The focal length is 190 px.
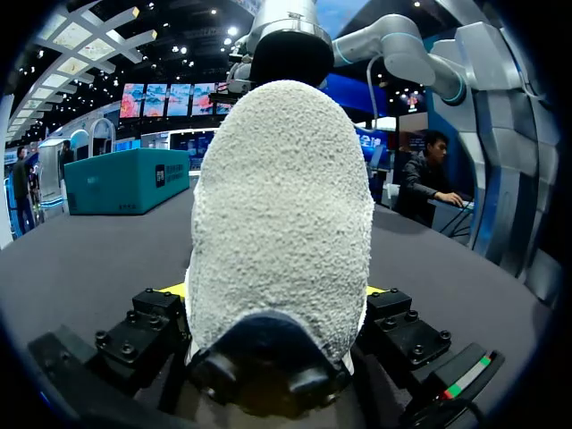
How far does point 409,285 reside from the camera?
5.86 inches

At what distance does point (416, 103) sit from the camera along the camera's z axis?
2800 mm

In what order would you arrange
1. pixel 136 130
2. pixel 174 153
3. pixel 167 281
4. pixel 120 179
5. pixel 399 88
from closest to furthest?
pixel 167 281, pixel 120 179, pixel 174 153, pixel 399 88, pixel 136 130

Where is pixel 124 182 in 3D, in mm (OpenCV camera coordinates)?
(-324, -65, 293)

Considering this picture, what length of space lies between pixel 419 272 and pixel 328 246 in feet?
0.654

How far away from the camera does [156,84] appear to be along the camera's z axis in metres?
3.571

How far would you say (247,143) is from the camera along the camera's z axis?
54mm

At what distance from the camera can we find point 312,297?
49mm

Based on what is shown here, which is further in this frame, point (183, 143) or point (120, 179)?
point (183, 143)

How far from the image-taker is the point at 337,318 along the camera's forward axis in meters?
0.049

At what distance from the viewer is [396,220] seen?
0.367 m

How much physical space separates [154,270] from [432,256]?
353 millimetres

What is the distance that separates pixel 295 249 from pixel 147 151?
42.4cm

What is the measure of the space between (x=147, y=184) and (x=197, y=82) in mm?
5501

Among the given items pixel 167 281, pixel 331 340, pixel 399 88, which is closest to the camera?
pixel 331 340

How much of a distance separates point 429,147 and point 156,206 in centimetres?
159.1

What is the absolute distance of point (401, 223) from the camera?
345 mm

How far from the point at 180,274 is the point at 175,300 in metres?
0.111

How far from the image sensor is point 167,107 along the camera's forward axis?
3953mm

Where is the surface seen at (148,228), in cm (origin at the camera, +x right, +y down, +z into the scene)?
(-22.1, 2.4, 26.3)

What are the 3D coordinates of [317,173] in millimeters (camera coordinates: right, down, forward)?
(11, -12, 54)

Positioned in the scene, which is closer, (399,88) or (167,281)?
(167,281)

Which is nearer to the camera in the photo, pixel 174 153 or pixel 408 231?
pixel 408 231
